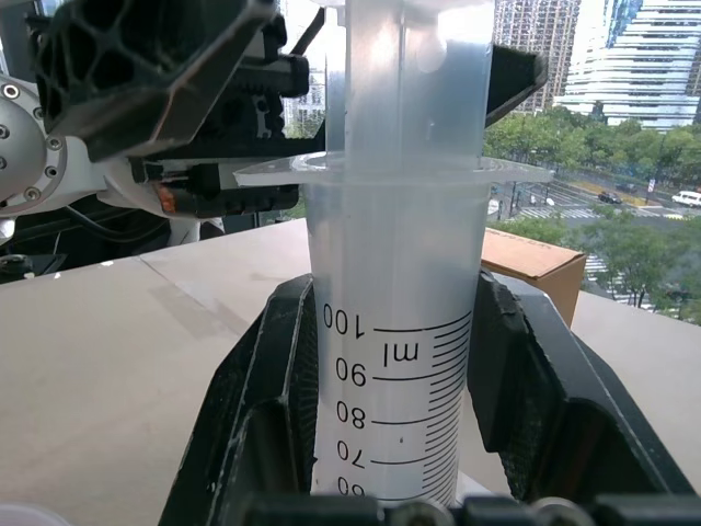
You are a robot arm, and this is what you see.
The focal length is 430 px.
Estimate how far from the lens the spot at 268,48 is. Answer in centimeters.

12.2cm

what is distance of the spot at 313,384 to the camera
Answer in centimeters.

8.1cm

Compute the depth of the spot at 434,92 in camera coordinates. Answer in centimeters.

7.1cm

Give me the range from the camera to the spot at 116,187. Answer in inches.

7.9in

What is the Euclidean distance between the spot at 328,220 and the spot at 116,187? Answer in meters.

0.162m

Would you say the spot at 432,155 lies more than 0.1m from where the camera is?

No

